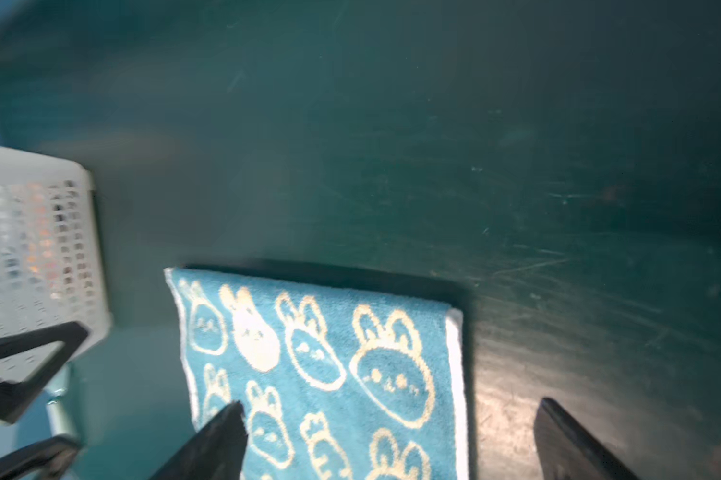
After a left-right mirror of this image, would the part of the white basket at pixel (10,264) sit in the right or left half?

right

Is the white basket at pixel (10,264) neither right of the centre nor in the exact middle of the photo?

yes

